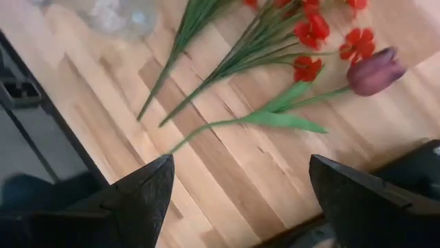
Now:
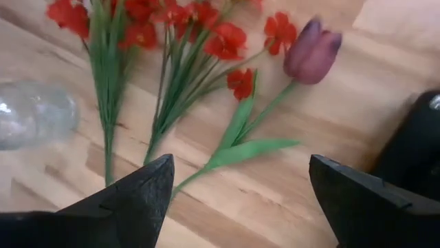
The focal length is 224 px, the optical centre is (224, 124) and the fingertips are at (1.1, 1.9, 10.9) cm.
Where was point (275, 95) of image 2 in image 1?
[326, 91]
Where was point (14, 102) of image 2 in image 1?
out of view
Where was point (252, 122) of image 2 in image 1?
[296, 102]
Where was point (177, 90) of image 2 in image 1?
[252, 50]
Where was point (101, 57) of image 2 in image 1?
out of view
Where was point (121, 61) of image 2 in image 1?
[215, 3]
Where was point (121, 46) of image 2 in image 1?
out of view
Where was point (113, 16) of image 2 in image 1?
out of view
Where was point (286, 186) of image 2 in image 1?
[295, 160]
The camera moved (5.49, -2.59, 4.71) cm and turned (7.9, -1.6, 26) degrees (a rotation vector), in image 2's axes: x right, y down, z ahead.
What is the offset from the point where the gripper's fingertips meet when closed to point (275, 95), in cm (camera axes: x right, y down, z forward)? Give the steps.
Same point in image 1: (326, 91)
Lens distortion: small
Without the rotation = (326, 91) rotated by (-7.9, 1.6, -26) degrees = (313, 79)
Parallax in x = 313 − 275 = 38 px
Pixels from centre = 313 − 224 = 89 px
Depth = (focal length × move right − pixels from centre × move ahead) ÷ parallax = (224 × 5.49 − 89 × 4.71) ÷ 38 = (1229.76 − 419.19) ÷ 38 = 810.57 ÷ 38 = 21.3 cm
Right of the camera = (x − centre x) × depth ÷ focal length = (275 − 224) × 21.3 ÷ 224 = 4.8 cm
Down from the camera = (y − centre y) × depth ÷ focal length = (95 − 124) × 21.3 ÷ 224 = -2.8 cm
Offset = (right, down, depth) − fingertips = (4.8, -2.8, 21.3) − (1.1, 1.9, 10.9) = (3.7, -4.7, 10.4) cm
Would the fingertips close on that exact spot? no
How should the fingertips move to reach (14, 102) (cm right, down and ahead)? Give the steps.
Same point in image 1: out of view, so can't triangulate
Estimated depth ≈ 22.7 cm
Right of the camera ≈ -21.5 cm
Down from the camera ≈ -2.3 cm
Offset = (right, down, depth) − fingertips = (-21.5, -2.3, 22.7) − (1.1, 1.9, 10.9) = (-22.6, -4.2, 11.8) cm
Would the fingertips close on that exact spot? no
